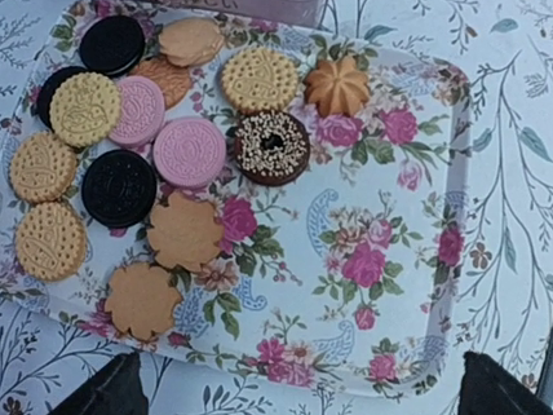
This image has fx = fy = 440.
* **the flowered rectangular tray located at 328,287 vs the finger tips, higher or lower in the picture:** Higher.
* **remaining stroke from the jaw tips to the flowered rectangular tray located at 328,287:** 13 centimeters.
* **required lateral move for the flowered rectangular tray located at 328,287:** Right.
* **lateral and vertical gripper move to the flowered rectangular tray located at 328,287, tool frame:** 1 centimeter right, 8 centimeters down.
